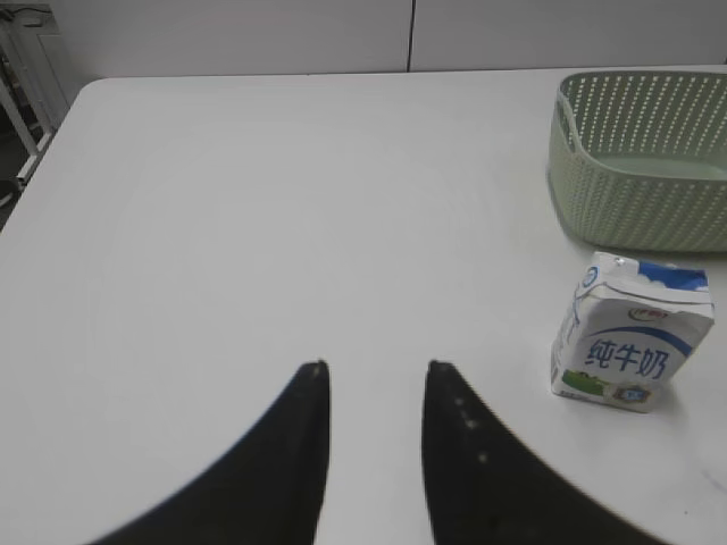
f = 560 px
### What's the distance to the white-and-blue milk carton from the camera position? Round it. Reply in plain English.
12 inches.

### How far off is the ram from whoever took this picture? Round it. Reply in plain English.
I can't spot any ram.

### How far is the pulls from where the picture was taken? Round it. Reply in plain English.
I don't see the pulls anywhere in the frame.

